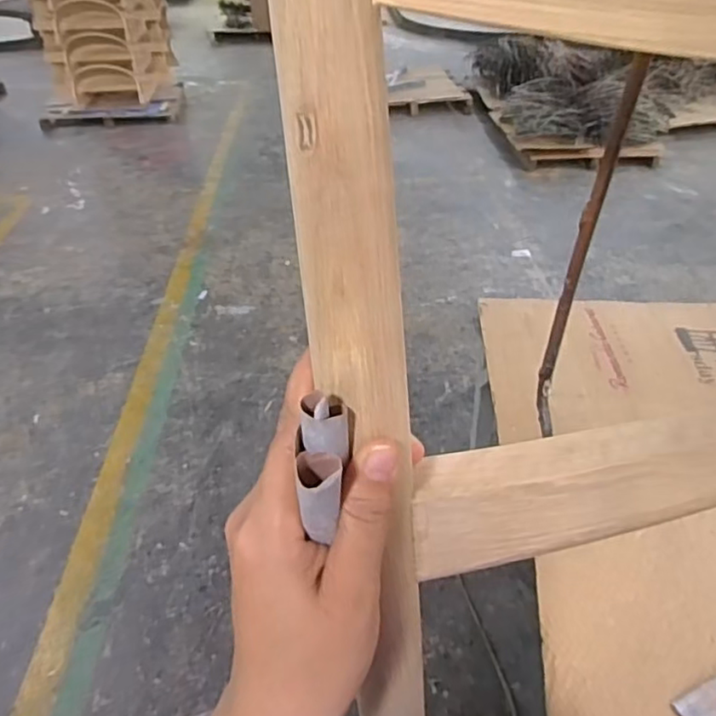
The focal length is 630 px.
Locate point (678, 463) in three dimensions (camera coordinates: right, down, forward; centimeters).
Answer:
(16.6, 5.5, 31.7)

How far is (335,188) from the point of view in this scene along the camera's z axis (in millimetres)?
199

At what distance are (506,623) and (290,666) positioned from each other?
5.161ft

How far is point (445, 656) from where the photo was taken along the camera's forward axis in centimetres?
156.1

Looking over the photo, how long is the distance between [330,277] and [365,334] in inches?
0.97

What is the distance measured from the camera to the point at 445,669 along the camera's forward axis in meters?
1.528

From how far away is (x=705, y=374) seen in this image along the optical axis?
1512mm

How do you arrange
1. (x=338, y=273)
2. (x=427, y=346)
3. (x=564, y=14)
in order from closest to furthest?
(x=564, y=14) → (x=338, y=273) → (x=427, y=346)

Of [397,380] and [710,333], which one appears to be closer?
[397,380]

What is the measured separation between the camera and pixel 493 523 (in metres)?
0.295

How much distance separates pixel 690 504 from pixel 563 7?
0.896ft

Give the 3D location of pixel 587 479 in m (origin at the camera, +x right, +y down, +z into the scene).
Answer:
(0.113, 0.060, 0.304)

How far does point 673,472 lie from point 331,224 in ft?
0.757

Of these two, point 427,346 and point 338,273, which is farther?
point 427,346

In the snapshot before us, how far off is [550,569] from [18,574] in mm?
1543

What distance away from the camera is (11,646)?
5.404 ft

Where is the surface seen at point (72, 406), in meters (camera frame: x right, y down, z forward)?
(-1.069, 0.184, 2.391)

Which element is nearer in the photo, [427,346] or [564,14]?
[564,14]

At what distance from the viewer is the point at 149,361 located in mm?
2540

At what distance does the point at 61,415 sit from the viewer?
2.341 m

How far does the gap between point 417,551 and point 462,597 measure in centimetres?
153.0

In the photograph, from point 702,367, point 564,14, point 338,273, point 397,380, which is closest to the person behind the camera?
point 564,14

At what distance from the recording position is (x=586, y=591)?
104.0cm
